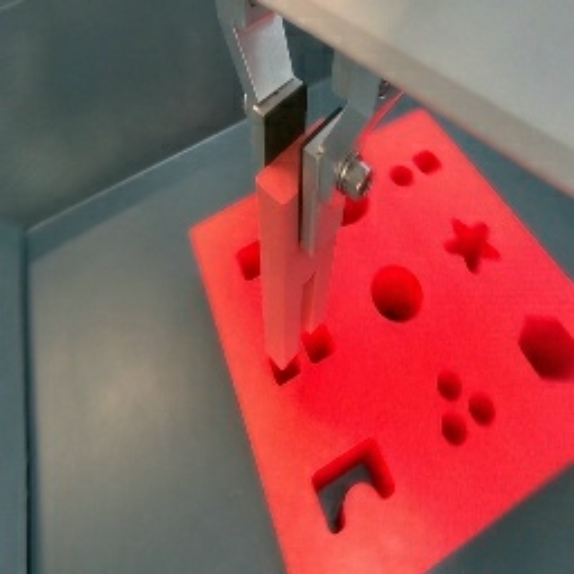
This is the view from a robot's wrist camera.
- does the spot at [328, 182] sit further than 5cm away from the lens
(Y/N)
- Y
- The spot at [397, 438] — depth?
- 20cm
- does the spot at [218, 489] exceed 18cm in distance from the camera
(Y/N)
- Y
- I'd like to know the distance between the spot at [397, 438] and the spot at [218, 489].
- 13cm
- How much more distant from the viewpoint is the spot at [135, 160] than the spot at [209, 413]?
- 11cm
